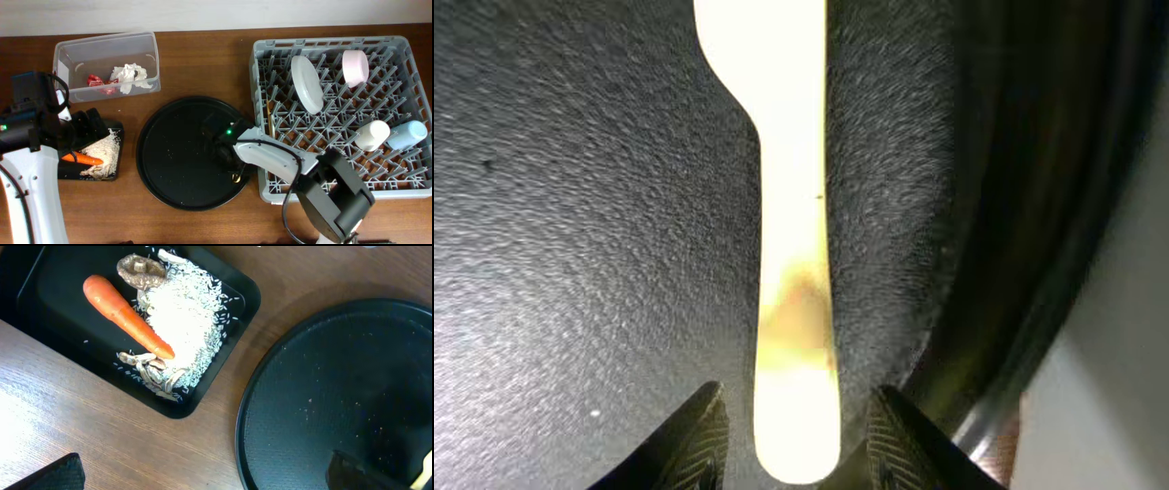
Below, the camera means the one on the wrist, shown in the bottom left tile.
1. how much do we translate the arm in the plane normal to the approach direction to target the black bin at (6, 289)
Left 23.7 cm / up 3.5 cm.
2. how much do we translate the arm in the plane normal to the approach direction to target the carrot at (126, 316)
Left 9.5 cm / up 0.5 cm.
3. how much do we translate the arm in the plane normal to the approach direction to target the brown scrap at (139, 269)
Left 7.9 cm / up 5.6 cm.
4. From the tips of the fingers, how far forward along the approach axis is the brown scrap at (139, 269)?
Approx. 24.6 cm.
